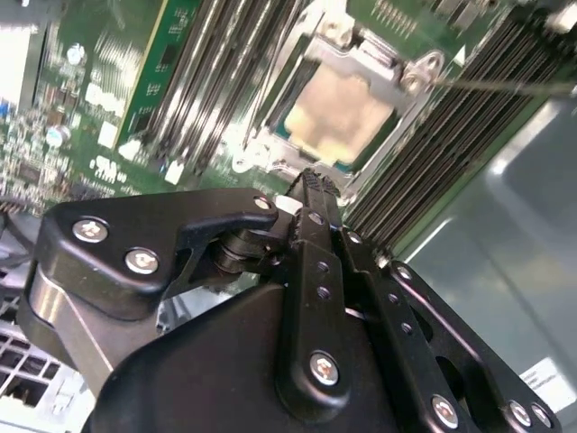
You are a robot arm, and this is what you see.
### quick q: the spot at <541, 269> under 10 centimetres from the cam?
No.

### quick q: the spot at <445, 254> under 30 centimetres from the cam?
Yes.

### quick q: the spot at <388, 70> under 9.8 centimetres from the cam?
No.

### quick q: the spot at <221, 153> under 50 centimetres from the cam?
Yes.

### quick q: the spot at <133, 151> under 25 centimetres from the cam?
Yes.

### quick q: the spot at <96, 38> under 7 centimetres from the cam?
No.

